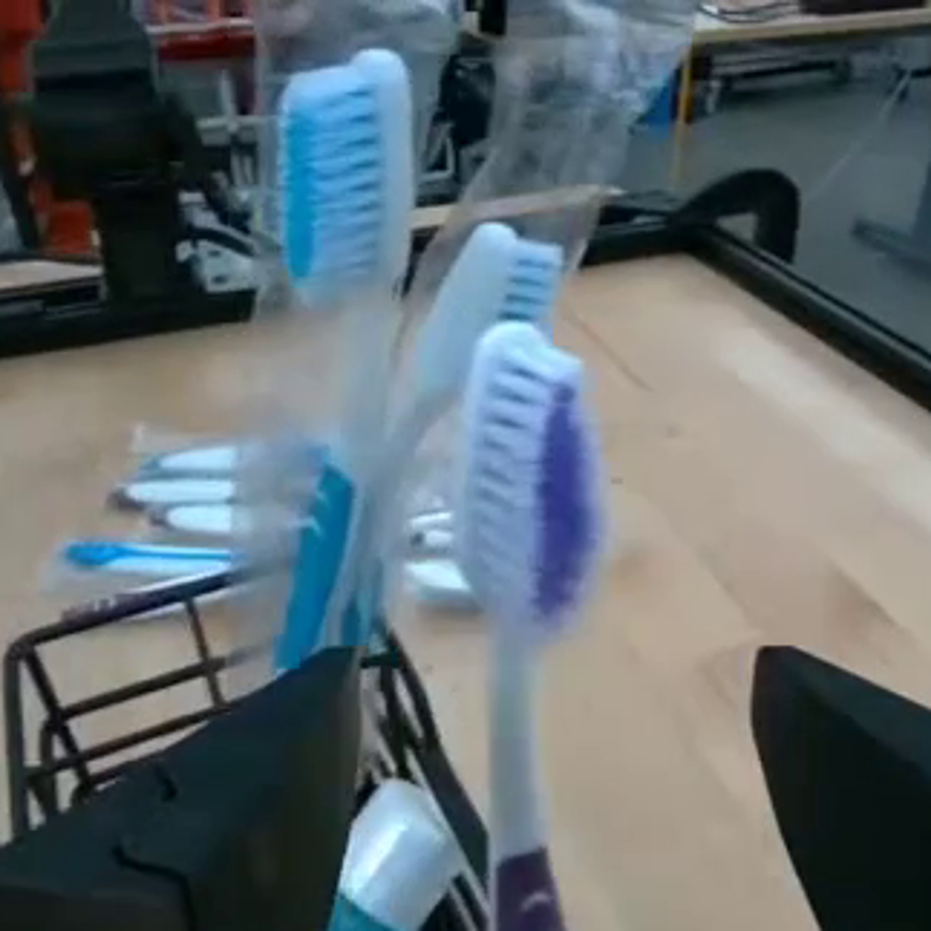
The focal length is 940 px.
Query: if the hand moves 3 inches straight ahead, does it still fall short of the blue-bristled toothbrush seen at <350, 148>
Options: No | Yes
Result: No
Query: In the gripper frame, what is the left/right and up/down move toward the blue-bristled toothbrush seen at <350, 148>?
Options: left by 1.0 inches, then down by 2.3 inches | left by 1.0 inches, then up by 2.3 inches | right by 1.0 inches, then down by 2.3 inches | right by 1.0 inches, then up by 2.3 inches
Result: left by 1.0 inches, then up by 2.3 inches
